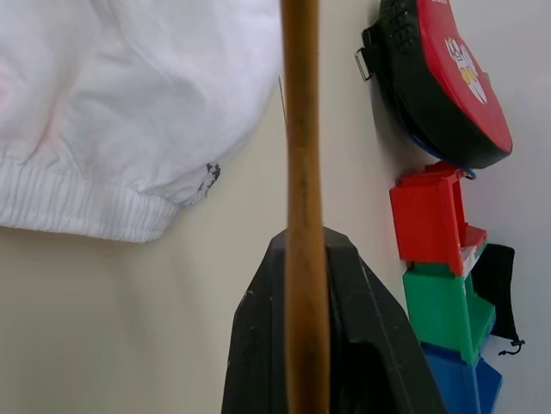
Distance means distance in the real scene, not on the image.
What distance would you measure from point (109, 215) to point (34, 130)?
45mm

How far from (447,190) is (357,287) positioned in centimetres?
36.9

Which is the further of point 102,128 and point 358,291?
point 102,128

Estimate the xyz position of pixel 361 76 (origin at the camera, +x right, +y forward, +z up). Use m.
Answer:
(0.104, 0.395, 0.151)

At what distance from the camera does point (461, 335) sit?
0.43 metres

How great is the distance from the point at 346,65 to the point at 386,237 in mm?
213

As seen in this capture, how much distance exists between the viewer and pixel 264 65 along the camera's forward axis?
0.25m

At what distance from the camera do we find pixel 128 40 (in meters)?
0.15

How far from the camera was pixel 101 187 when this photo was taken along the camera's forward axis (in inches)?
5.87

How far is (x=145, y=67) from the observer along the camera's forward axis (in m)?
0.15

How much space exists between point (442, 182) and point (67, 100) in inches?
14.73

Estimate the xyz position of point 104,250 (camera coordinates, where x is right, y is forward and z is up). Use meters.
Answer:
(-0.087, 0.173, -0.023)

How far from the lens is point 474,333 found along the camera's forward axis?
473 mm

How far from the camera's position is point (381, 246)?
1.378ft

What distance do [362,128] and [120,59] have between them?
30.0 centimetres

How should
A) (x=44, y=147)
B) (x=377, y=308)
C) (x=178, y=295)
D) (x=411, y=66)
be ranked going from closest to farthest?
(x=377, y=308) < (x=44, y=147) < (x=178, y=295) < (x=411, y=66)

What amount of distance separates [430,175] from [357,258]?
388 mm

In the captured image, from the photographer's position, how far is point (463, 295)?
1.353 ft

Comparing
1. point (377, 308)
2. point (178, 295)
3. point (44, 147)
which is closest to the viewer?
point (377, 308)

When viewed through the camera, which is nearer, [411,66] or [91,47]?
[91,47]

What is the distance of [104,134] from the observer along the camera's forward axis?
0.482 feet

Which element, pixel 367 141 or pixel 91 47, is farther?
pixel 367 141

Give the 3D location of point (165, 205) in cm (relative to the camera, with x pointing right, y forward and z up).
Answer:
(-5.7, 18.1, 0.0)
